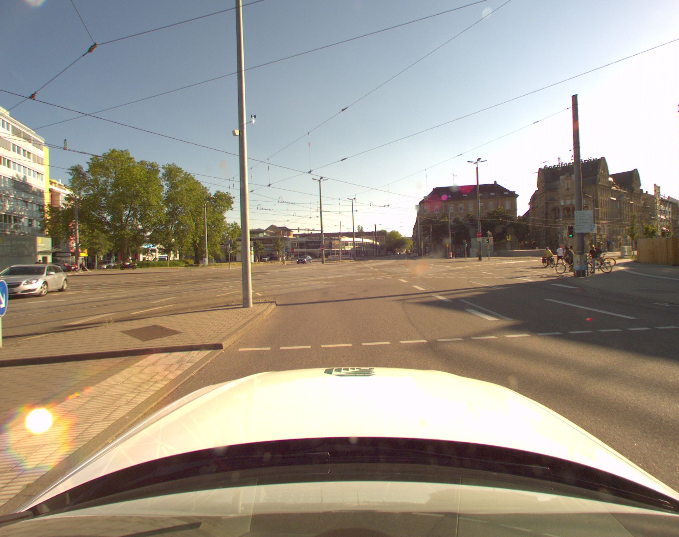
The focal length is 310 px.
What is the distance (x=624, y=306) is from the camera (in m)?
8.73

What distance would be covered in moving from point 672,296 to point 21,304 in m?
23.0

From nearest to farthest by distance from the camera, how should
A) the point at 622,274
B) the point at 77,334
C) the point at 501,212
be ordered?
1. the point at 77,334
2. the point at 622,274
3. the point at 501,212

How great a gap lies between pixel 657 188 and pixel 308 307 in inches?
1382

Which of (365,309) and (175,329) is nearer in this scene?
(175,329)

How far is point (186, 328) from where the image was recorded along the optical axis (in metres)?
6.22

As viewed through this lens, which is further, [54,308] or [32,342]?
[54,308]

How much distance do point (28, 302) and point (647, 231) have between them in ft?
220

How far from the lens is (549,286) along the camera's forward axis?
13.7 m

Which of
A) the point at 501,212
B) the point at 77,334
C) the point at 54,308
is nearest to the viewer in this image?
the point at 77,334

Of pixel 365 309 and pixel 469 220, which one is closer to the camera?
pixel 365 309

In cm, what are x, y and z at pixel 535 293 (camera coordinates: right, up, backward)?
(743, -91, -1153)

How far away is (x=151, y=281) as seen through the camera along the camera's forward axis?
22.5m

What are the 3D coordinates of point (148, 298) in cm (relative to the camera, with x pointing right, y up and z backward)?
(-741, -115, -1215)

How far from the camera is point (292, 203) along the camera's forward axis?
2204cm

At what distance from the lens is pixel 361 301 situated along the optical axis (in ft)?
33.2

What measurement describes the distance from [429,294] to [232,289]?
8.94 meters

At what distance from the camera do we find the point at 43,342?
5588mm

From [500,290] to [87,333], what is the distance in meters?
13.2

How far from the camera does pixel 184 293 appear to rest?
1364cm

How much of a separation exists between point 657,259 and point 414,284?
73.5 feet

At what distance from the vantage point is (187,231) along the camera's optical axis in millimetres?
57446

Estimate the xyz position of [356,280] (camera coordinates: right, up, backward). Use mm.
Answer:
(939, -639, -17041)
